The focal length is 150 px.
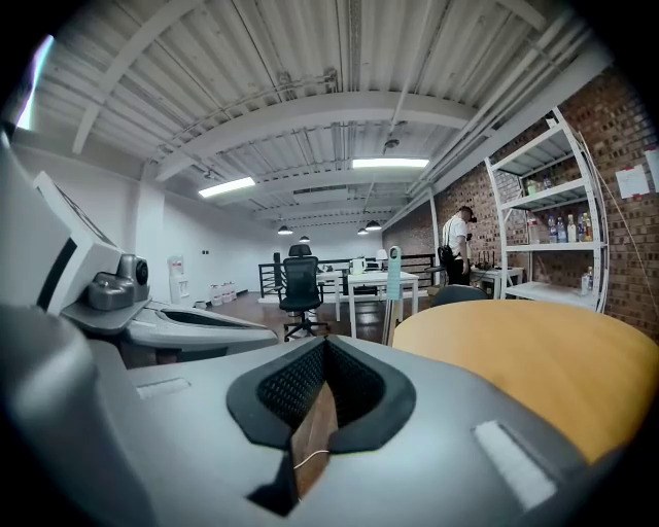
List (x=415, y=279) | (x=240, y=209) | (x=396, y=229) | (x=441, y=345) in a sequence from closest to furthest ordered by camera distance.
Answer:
(x=441, y=345) → (x=415, y=279) → (x=240, y=209) → (x=396, y=229)

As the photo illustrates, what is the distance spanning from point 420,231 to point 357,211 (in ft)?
7.42

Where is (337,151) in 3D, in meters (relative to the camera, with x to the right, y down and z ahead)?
(0.155, -2.074, 2.584)

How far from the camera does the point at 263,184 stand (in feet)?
11.08

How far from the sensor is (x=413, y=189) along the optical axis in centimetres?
355.9

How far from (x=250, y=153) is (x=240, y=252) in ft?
10.74

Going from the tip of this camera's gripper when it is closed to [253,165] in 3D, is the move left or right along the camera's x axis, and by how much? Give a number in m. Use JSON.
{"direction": "left", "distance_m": 1.518}

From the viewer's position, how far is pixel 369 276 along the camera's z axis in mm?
2003

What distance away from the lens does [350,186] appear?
3862mm

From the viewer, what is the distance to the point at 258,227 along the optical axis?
5796 millimetres

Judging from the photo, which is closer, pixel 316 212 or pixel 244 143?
pixel 244 143

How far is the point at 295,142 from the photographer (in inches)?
88.18

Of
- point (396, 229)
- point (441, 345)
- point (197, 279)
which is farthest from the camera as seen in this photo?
point (396, 229)

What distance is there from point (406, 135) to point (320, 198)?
98.55 inches

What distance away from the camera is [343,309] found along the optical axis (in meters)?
3.03

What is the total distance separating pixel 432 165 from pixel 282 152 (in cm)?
278.4

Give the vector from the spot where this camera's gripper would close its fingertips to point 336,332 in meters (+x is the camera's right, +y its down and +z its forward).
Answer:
(0.106, 0.938, 1.929)

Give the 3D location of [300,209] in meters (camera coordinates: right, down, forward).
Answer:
(-0.990, -1.786, 5.139)

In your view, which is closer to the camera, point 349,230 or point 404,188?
point 404,188

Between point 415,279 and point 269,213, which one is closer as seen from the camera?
point 415,279

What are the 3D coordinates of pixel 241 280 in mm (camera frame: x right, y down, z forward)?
(-2890, 631, 4725)

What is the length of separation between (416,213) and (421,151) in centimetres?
210.5

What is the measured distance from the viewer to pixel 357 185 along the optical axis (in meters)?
3.87

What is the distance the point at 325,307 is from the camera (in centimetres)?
319.6

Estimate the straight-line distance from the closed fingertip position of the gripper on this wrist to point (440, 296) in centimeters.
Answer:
116.2

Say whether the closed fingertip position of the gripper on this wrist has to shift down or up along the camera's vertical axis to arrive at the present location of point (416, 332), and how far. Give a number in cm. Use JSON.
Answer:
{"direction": "down", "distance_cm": 19.9}

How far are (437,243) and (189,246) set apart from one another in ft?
18.71
